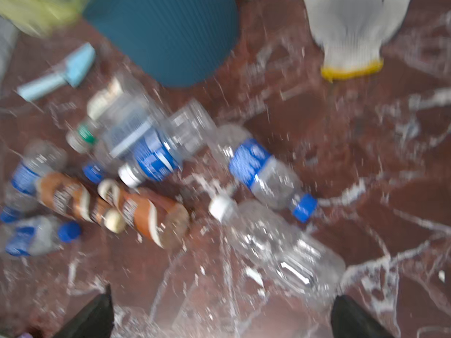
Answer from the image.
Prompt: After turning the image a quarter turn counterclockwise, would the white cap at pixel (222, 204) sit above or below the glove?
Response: Below

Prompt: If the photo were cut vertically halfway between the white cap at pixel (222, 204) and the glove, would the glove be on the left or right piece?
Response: Right

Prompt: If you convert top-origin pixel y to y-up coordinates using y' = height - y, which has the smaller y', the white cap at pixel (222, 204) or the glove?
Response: The white cap

